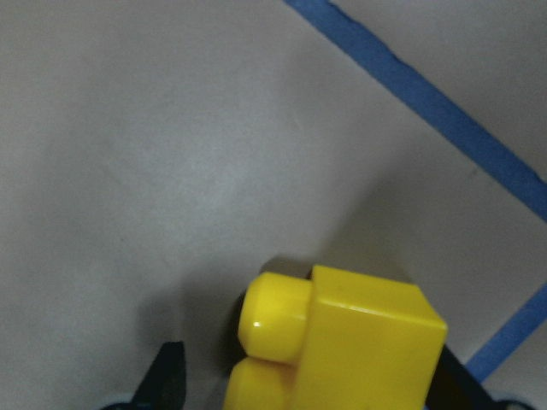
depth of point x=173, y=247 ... 14.4 cm
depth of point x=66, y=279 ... 14.7 cm
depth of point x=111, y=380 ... 15.5 cm
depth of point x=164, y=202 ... 14.1 cm
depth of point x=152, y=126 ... 13.6 cm
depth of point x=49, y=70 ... 13.3 cm
